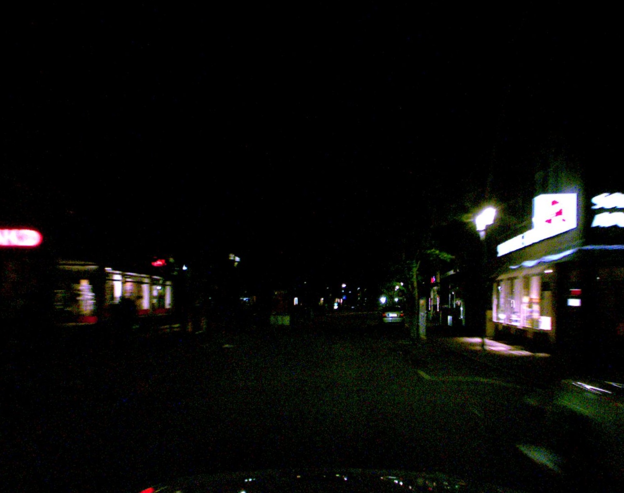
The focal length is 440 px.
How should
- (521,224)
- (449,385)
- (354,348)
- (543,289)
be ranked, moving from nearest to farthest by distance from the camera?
(449,385) → (543,289) → (354,348) → (521,224)

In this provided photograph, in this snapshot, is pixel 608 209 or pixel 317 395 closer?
pixel 317 395

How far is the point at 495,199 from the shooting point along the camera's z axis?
68.1 feet

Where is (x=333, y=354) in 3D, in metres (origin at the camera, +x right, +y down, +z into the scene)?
(0.67, 3.21, 13.00)

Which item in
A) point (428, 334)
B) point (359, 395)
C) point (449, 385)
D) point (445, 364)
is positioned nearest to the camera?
point (359, 395)

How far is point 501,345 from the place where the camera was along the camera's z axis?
51.5 feet

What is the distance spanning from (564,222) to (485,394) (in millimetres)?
6847

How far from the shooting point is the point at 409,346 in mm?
15513

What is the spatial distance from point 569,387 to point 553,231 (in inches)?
436

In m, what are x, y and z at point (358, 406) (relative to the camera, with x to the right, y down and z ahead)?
(0.70, 2.34, 6.33)

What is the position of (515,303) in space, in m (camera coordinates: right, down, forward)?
(7.86, 2.16, 16.93)

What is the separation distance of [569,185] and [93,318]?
67.7 feet

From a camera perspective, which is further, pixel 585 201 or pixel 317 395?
pixel 585 201

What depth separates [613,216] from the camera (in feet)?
37.4

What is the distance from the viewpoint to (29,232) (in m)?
17.3

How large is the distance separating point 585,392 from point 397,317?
26.3 m

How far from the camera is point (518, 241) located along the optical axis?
16454 millimetres

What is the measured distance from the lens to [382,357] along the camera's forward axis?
494 inches

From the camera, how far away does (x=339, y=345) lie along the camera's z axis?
15886 millimetres

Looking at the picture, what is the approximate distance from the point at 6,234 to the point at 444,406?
58.9ft

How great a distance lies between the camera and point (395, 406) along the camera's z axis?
21.1ft

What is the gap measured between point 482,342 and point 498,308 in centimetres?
198
